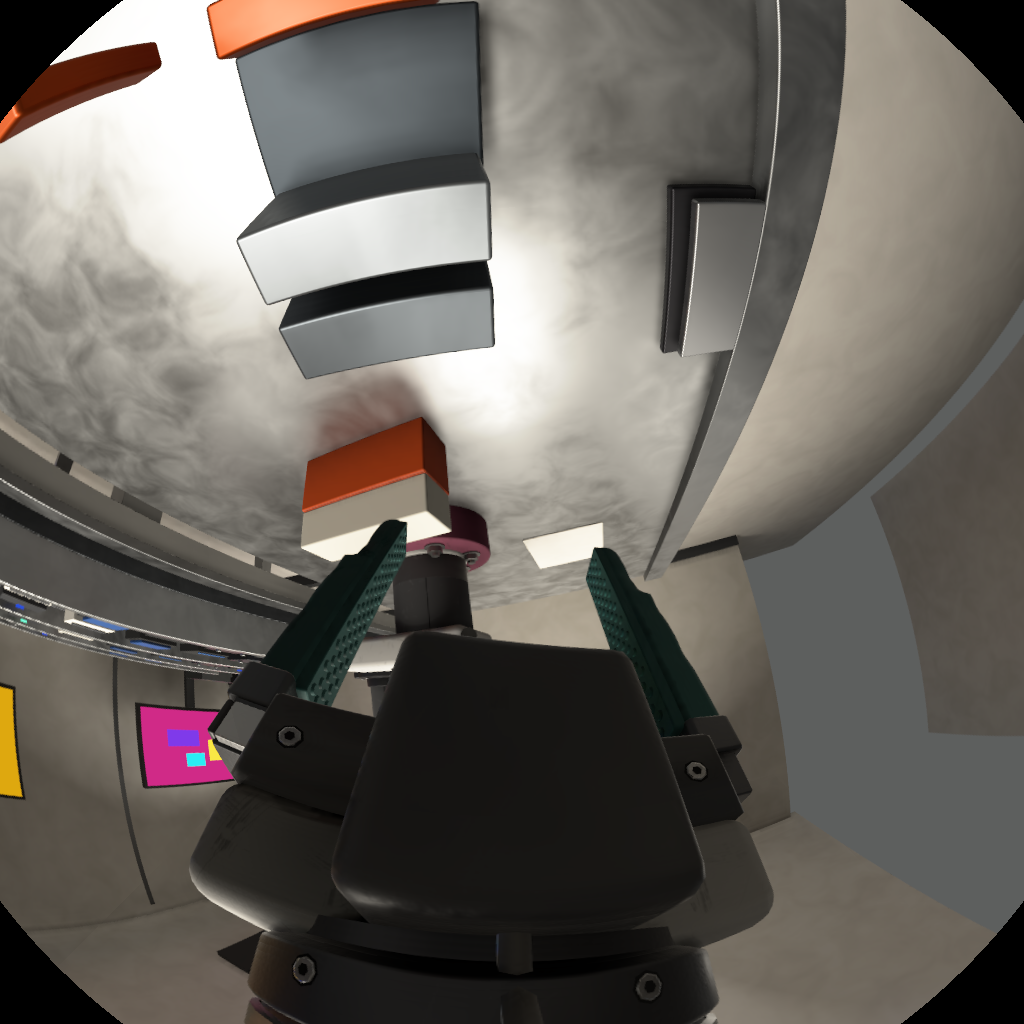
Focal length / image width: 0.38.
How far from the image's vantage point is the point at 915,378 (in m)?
1.53

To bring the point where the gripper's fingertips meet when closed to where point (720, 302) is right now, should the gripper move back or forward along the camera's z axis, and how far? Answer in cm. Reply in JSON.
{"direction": "forward", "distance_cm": 4.4}

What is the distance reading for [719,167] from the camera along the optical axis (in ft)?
0.45

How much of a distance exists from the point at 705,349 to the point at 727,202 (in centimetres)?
12.4

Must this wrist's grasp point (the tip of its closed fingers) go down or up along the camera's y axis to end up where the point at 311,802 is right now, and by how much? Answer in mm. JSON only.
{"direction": "down", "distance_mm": 23}

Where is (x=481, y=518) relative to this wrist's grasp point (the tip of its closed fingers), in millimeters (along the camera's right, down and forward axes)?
(-34, -9, 338)

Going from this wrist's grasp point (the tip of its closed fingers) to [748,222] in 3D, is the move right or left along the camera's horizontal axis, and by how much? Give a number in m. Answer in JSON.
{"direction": "right", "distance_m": 0.145}

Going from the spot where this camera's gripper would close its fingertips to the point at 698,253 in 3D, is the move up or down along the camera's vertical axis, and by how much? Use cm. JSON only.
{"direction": "up", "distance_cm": 17.1}

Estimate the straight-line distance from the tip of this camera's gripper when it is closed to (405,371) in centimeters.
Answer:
17.2

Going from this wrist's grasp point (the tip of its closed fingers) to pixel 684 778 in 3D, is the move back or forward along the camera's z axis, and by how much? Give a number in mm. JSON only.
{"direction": "back", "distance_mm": 118}

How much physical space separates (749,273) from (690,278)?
0.04 meters

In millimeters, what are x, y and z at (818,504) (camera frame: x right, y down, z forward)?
(3684, -90, 3646)

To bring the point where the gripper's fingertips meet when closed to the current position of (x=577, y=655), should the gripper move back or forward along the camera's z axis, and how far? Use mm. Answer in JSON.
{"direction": "back", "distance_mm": 120}

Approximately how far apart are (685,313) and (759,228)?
82 mm

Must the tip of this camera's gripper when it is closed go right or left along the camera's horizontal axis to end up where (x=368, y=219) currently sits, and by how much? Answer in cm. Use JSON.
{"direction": "left", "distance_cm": 4.4}

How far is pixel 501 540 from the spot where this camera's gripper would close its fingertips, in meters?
0.44

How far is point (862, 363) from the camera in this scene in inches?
56.74

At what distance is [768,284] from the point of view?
19.6 cm

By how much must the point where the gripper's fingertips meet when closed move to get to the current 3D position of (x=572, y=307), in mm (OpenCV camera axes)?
(46, -155, 67)

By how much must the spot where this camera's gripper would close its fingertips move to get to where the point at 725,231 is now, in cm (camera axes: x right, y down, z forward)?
(13.0, -18.1, -0.7)
